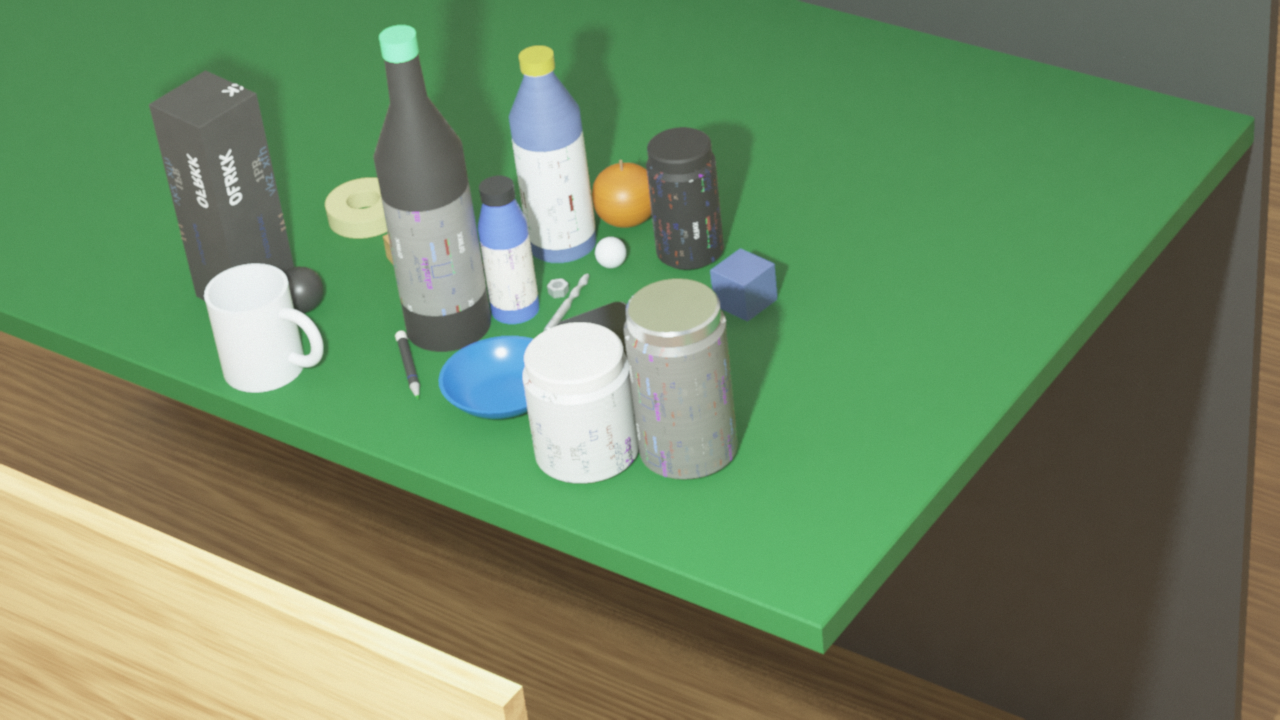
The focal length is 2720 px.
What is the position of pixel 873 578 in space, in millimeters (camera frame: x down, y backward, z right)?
(171, -2124, 182)

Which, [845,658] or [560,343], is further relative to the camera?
[845,658]

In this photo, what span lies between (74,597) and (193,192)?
55.9 cm

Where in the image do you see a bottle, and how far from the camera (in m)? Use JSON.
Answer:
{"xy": [506, 252], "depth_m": 2.364}

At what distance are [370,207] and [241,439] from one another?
4.364 ft

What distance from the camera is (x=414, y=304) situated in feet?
7.76

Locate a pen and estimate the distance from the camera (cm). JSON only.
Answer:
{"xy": [408, 363], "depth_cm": 236.5}

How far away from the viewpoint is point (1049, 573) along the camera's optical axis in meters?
3.07

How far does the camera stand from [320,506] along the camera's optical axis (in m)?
3.68

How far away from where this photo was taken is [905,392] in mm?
2282

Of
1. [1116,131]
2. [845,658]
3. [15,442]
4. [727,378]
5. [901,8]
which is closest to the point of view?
[727,378]

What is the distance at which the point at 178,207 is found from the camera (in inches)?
95.44

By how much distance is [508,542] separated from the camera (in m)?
3.59

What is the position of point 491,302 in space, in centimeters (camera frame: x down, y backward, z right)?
(-5.1, -241.2, -13.2)

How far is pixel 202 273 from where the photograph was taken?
2458mm

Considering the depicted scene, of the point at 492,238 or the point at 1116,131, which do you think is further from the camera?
the point at 1116,131

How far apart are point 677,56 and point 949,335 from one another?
0.54 meters

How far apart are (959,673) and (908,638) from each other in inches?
2.91

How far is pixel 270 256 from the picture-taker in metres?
2.45
